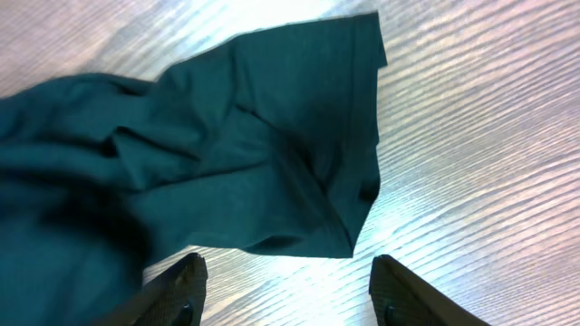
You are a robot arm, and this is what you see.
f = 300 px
How far does the garment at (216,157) sit from the gripper fingertips?
1: 11.3 cm
2: 62.9 cm
3: 20.1 cm
4: 35.5 cm
Answer: 3
